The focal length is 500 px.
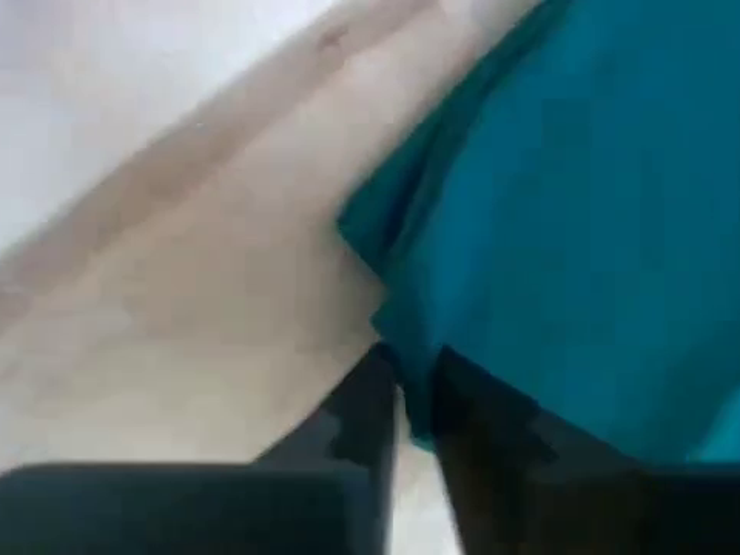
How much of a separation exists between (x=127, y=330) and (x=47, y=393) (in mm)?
19

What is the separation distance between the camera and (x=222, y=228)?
0.340 feet

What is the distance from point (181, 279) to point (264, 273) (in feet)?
0.056

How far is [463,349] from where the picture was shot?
0.122 meters

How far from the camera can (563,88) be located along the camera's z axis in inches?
4.83

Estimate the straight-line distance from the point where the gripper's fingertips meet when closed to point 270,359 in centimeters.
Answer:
3.3

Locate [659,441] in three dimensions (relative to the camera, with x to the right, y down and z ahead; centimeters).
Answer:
(8.0, 4.5, 13.6)

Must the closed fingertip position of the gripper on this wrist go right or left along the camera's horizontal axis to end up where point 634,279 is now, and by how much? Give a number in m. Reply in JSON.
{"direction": "right", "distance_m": 0.060}

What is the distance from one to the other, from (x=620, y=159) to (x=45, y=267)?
13.3 cm

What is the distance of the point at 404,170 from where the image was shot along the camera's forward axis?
0.374ft

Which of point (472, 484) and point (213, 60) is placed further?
point (213, 60)

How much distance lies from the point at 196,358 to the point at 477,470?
6.2 centimetres

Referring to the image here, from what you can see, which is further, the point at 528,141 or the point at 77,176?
the point at 528,141

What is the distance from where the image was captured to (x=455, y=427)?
0.085 m

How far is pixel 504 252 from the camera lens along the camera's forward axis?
12.4 centimetres

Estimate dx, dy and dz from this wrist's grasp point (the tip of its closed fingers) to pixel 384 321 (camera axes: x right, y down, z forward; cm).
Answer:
(-0.7, -1.1, 0.3)

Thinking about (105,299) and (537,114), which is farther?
(537,114)

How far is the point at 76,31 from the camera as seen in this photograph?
89mm

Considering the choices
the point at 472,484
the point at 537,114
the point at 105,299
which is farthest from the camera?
the point at 537,114

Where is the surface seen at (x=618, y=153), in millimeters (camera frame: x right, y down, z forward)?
(64, -32, 128)

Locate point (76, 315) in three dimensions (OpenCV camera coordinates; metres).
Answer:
(-0.057, 0.007, 0.096)

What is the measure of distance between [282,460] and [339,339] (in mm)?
60

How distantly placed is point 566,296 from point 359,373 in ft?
0.224

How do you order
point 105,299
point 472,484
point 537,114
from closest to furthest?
1. point 472,484
2. point 105,299
3. point 537,114

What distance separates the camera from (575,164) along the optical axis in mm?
126

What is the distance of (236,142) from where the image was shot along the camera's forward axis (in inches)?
4.02

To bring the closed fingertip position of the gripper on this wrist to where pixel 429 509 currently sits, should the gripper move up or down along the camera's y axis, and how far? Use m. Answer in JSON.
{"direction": "down", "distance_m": 0.042}
